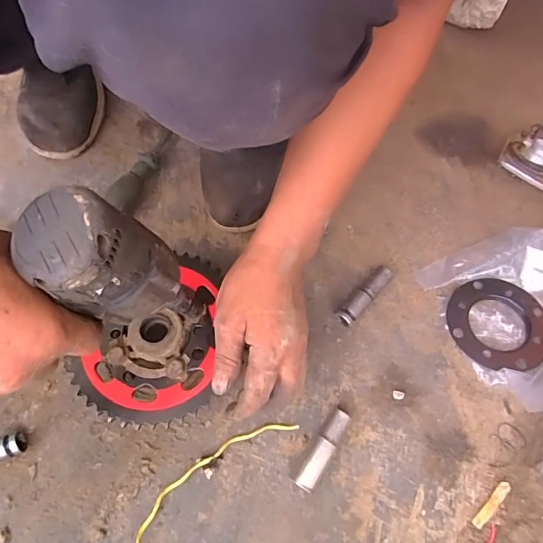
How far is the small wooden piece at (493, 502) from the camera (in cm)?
39.7
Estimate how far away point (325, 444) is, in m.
0.41
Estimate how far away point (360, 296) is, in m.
0.46
